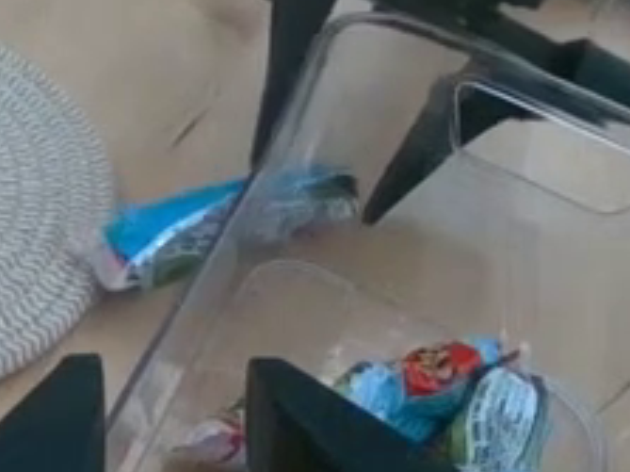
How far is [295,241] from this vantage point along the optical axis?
38.2 centimetres

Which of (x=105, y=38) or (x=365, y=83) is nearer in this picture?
(x=365, y=83)

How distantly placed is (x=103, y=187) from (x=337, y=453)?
0.948 ft

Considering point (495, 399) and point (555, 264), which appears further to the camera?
point (555, 264)

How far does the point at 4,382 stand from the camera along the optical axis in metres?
0.287

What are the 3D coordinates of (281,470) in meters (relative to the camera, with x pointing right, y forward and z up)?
(-0.004, 0.092, -0.023)

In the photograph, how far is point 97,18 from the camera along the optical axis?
0.440 meters

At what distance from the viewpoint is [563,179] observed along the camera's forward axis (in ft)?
1.158

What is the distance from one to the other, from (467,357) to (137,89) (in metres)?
0.191

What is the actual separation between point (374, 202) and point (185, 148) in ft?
0.277

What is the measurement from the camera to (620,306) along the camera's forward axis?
39.2cm

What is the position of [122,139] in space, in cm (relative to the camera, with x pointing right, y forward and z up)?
(-8.3, 38.9, 4.2)

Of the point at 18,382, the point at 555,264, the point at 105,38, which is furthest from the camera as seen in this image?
the point at 105,38

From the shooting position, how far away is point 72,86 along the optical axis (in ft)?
1.319

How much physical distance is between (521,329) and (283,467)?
31.7cm

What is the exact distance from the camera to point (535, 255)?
0.392 metres

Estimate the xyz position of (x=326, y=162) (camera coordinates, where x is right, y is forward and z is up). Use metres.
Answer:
(0.002, 0.366, 0.028)

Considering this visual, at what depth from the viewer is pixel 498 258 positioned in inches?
16.22

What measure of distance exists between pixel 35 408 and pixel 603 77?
0.332 meters

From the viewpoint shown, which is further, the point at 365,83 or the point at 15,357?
the point at 365,83

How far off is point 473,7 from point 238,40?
0.441 feet

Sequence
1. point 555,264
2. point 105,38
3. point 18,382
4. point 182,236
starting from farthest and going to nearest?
point 105,38 > point 555,264 > point 182,236 > point 18,382

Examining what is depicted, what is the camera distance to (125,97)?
408 mm
